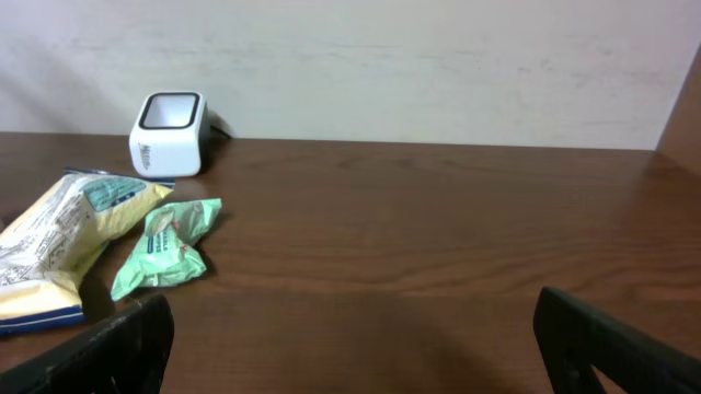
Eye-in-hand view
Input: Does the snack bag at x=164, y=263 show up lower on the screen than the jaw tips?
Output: No.
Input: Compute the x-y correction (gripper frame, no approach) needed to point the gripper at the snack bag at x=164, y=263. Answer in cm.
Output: Left by 15.7 cm, then down by 10.7 cm.
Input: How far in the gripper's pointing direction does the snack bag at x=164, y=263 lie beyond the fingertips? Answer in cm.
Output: 17.8 cm.
